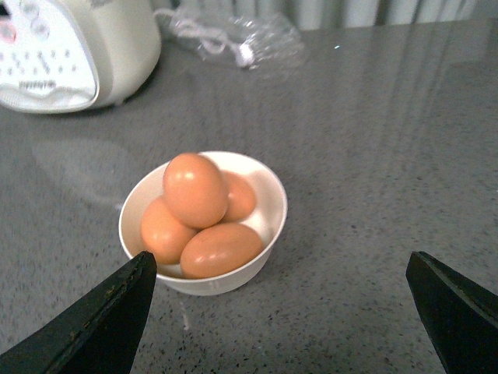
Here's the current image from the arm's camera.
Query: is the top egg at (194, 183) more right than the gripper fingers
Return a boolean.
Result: false
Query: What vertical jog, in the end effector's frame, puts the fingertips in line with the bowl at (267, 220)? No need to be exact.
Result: 3 inches down
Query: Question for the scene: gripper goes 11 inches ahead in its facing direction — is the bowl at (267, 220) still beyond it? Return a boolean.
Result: false
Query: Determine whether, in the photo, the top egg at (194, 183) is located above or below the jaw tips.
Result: above
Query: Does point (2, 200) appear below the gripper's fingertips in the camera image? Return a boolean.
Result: false
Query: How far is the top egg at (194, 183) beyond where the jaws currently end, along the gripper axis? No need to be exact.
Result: approximately 4 inches
